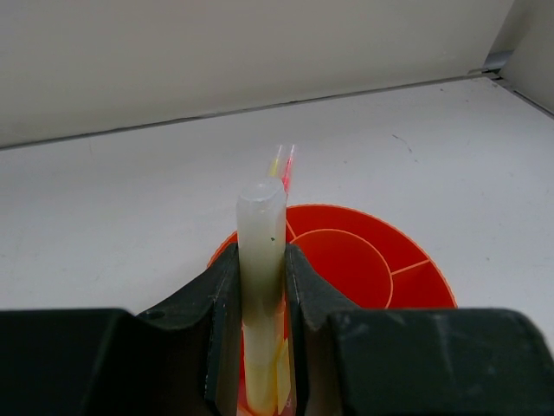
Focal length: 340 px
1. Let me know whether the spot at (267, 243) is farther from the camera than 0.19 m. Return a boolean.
false
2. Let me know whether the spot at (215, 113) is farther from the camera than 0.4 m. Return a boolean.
true
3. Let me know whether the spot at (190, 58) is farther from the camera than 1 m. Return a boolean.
false
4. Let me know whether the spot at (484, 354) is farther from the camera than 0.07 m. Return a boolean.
false
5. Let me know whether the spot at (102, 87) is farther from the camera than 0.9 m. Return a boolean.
false
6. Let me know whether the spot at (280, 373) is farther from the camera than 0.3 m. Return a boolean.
false
